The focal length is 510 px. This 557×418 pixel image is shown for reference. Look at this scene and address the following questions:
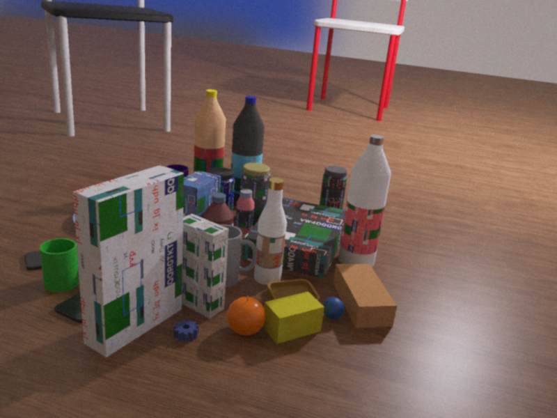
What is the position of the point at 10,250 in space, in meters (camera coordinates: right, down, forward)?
(-0.601, 0.093, 1.151)

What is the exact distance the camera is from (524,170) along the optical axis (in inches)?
82.68

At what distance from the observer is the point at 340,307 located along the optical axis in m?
1.00

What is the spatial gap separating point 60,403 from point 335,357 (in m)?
0.45

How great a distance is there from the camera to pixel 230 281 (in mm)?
1088

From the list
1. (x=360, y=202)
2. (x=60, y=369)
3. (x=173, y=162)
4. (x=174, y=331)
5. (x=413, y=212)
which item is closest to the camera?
(x=60, y=369)

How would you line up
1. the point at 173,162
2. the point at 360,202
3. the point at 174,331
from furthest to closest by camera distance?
the point at 173,162 → the point at 360,202 → the point at 174,331

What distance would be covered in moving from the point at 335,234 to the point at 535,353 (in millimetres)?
487

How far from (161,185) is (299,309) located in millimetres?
335

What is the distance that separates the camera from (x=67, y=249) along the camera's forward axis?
105.4 cm

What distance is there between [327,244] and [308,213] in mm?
176

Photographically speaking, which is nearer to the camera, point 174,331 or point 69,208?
point 174,331

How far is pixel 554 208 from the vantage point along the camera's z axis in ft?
5.63

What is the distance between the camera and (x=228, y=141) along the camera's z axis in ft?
6.91

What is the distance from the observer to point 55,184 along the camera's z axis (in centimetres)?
152.0

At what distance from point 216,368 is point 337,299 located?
0.911 feet

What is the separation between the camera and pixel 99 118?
2.25 m

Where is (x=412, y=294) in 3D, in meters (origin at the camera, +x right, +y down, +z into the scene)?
(0.295, 0.188, 1.132)

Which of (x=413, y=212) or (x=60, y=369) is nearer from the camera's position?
(x=60, y=369)

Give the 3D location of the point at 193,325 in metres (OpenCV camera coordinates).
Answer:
(-0.154, 0.211, 0.931)

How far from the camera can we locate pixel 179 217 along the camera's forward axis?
0.92 m

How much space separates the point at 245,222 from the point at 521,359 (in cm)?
69.5

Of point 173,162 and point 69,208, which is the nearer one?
point 69,208
